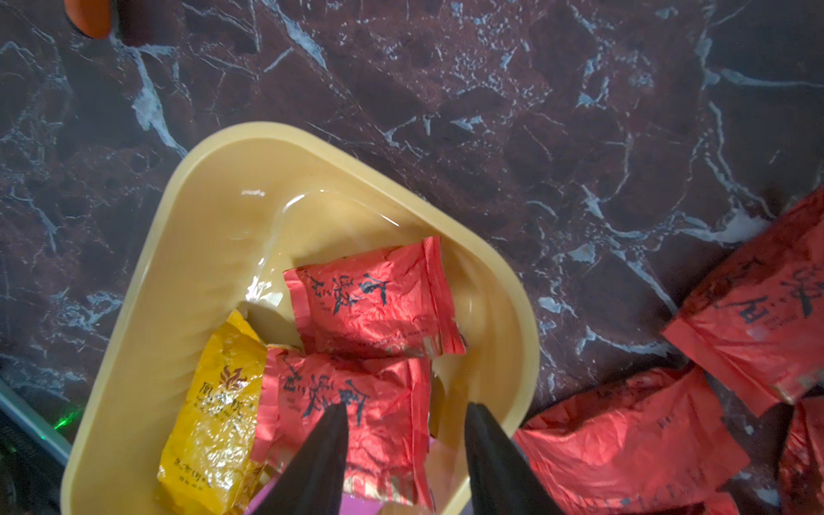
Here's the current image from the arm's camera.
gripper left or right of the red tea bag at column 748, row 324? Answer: Left.
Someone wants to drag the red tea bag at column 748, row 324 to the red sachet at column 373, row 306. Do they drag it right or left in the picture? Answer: Left.
